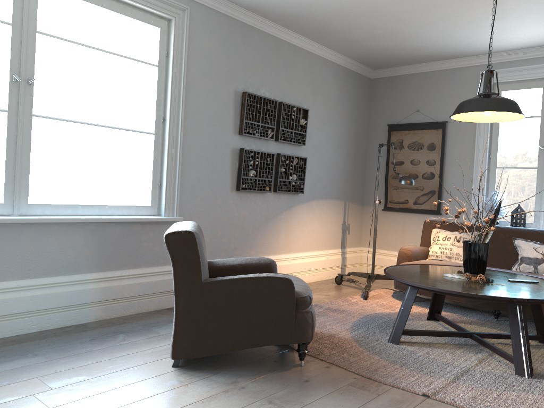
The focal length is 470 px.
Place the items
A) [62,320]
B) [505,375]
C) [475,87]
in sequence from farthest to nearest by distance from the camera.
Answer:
1. [475,87]
2. [62,320]
3. [505,375]

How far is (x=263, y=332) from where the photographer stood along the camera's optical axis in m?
2.72

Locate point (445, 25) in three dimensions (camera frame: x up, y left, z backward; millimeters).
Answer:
(1696, -1684, -4560)

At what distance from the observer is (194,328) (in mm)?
2663

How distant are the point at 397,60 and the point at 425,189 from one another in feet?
5.34

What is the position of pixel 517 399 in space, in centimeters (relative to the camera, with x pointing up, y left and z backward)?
(-105, -130, -249)

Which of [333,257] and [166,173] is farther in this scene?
[333,257]

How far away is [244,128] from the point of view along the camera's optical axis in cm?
454

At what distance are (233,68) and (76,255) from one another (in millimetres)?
2225

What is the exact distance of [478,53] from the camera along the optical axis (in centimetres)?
534

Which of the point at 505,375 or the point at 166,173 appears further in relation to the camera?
the point at 166,173

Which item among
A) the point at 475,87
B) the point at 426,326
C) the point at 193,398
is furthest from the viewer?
the point at 475,87

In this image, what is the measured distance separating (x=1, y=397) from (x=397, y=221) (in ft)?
16.1

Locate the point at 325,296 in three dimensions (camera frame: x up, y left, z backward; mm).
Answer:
(-977, -548, -4833)

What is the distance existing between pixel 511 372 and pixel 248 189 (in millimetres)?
2720

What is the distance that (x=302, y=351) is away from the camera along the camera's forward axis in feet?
9.28

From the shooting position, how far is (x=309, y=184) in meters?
5.48

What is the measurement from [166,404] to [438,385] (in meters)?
1.46

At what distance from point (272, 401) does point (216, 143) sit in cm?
259

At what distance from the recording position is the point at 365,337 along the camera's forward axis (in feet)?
11.3

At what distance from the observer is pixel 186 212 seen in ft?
13.6

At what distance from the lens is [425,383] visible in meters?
2.63

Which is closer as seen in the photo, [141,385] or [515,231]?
[141,385]
